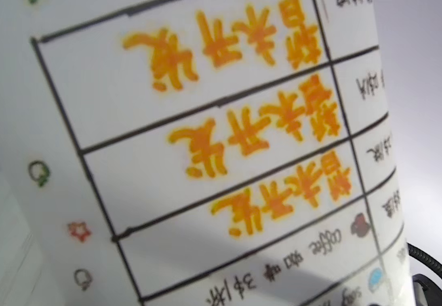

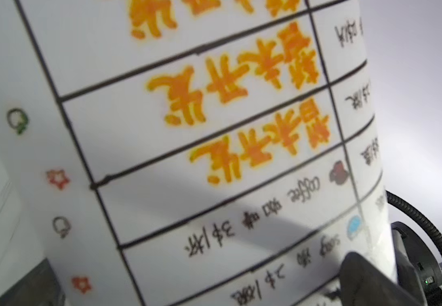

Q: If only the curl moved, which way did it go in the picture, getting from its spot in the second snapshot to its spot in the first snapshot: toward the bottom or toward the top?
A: toward the bottom
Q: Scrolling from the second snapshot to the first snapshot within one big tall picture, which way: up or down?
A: up
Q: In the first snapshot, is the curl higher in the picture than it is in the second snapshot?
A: no
